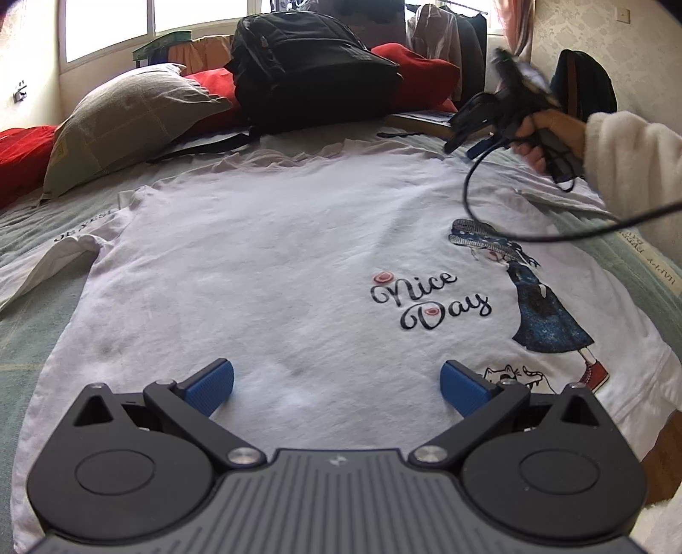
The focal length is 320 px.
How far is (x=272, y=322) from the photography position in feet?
0.592

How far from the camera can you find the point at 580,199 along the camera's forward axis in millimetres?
375

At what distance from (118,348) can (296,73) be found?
1.715 feet

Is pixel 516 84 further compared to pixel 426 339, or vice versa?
pixel 516 84

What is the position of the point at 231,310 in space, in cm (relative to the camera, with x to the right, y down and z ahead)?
(-6.5, 1.4, 18.7)

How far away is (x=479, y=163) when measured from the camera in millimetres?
428

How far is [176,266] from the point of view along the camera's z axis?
22.1cm

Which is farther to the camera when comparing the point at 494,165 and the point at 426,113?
the point at 426,113

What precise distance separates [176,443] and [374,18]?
79.59 inches

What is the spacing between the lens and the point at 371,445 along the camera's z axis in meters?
0.126

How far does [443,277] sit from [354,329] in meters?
0.077

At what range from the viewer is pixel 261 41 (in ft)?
1.609

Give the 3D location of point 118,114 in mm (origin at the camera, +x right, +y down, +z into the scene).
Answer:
(-450, -357, 464)

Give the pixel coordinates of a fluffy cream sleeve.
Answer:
[631, 171]

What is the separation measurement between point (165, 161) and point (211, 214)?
0.318 m

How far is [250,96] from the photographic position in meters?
0.520

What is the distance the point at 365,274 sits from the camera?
21.3 centimetres

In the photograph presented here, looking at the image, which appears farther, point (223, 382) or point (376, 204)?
point (376, 204)
